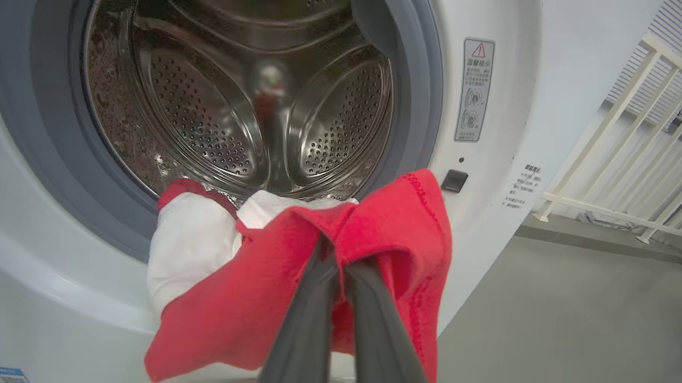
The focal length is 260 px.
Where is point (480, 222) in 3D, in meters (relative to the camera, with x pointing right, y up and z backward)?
(0.138, -0.037, -0.256)

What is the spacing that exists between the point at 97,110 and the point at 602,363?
46.48 inches

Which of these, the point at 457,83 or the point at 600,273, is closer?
the point at 457,83

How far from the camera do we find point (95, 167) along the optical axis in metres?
0.221

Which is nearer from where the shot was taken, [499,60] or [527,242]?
[499,60]

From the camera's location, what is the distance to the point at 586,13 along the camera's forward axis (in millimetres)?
173

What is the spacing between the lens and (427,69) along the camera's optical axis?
0.189 meters

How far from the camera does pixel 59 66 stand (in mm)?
177

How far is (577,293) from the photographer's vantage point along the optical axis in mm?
907

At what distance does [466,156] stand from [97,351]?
436 mm

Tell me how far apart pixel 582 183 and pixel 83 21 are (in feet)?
5.403

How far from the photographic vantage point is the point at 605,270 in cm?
108.9

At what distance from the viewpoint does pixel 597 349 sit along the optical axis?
2.300ft

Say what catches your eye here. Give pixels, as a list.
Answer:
- drum [239, 106]

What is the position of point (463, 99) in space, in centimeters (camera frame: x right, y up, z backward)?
(9.9, 6.9, -20.8)

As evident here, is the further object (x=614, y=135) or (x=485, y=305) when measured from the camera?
(x=614, y=135)

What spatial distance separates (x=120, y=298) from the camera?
0.829 feet

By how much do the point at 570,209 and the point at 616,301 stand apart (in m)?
0.464
